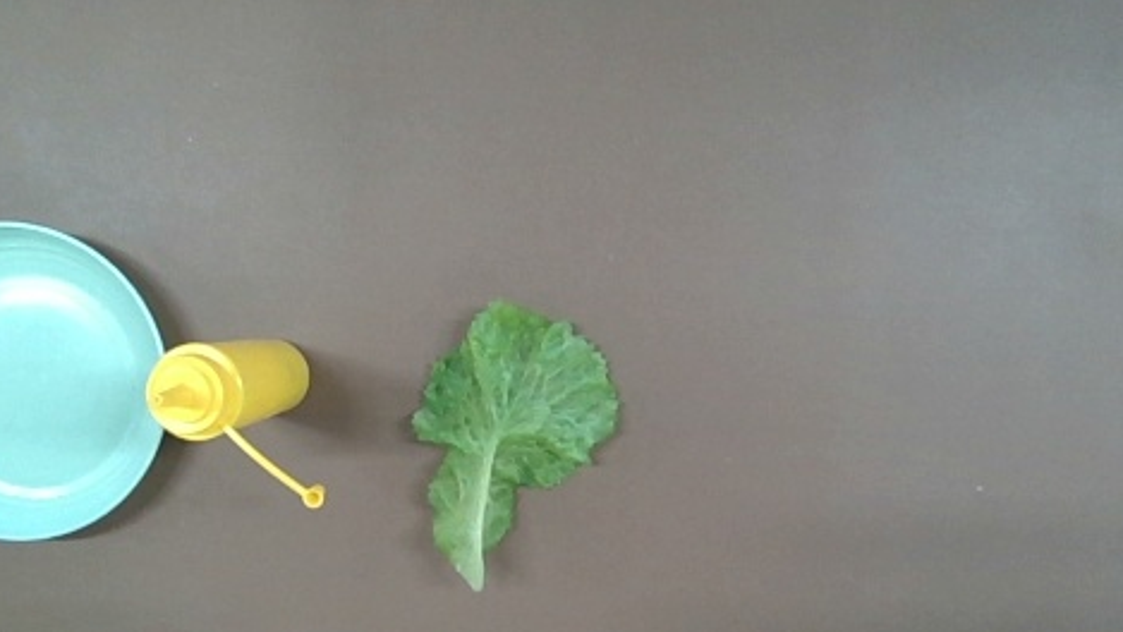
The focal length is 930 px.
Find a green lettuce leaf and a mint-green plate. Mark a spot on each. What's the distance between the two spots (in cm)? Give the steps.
Green lettuce leaf: pixel (511, 412), depth ≈ 57.1 cm
Mint-green plate: pixel (8, 381), depth ≈ 58.9 cm
Offset in the image plane ≈ 32.2 cm
Depth offset = 58.9 - 57.1 = 1.8 cm
Distance = sqrt(offset in the image plane^2 + depth offset^2) = sqrt(32.2^2 + 1.8^2) = 32.3 cm
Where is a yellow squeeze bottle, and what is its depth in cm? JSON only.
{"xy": [235, 389], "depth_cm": 45.4}
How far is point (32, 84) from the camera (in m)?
0.58
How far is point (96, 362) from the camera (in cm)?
58.6
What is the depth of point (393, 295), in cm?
58.5
